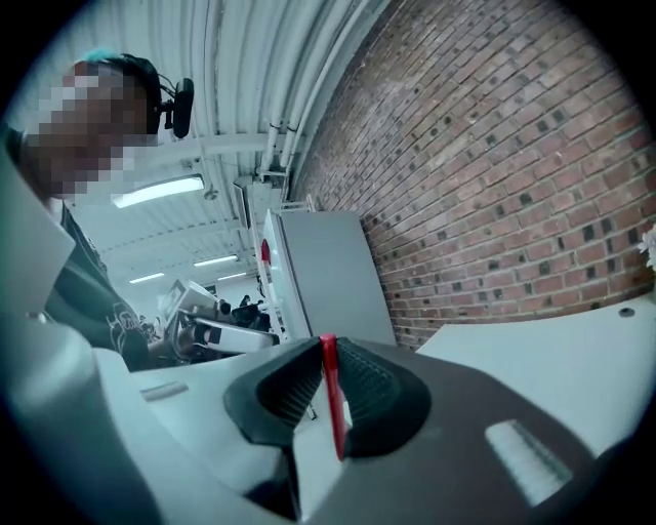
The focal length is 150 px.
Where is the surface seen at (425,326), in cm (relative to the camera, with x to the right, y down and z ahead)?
(52.8, 35.3, 72.1)

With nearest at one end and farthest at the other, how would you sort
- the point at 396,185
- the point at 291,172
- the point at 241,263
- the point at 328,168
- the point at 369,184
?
the point at 396,185, the point at 369,184, the point at 328,168, the point at 291,172, the point at 241,263

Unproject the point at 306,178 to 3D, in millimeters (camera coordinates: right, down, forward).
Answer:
(-253, -981, 1703)

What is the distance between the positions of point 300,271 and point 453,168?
31.27 inches

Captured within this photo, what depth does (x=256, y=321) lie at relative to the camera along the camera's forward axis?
1150mm

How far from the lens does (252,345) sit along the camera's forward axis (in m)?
0.149

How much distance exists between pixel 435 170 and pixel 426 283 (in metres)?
0.527

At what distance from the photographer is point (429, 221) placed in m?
0.619

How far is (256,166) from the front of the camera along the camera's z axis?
6.256 ft

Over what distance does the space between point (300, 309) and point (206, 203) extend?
2789 millimetres

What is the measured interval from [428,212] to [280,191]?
205.5cm

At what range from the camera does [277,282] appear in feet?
2.773

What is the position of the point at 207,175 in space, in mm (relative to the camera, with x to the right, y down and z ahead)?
(-1502, -1066, 1493)

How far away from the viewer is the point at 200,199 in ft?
6.685

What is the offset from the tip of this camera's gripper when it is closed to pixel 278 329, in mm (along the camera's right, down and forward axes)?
(-367, 458, 968)

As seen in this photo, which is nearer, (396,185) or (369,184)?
(396,185)

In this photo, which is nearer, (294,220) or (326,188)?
(294,220)

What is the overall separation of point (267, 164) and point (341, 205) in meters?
1.123

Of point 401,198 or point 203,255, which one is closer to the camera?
point 401,198

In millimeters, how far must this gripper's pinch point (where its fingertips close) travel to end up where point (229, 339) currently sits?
119

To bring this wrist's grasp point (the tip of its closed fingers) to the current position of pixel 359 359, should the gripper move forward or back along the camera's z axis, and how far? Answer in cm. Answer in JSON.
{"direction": "back", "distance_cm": 2.5}

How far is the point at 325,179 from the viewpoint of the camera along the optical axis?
1350 millimetres

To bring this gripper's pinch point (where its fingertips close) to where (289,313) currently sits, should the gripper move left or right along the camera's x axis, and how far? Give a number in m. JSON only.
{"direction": "left", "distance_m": 0.182}

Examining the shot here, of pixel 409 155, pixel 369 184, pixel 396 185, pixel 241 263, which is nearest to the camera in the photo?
pixel 409 155

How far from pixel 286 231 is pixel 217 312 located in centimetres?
57.7

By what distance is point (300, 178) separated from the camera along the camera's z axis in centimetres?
188.2

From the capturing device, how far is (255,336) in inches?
6.04
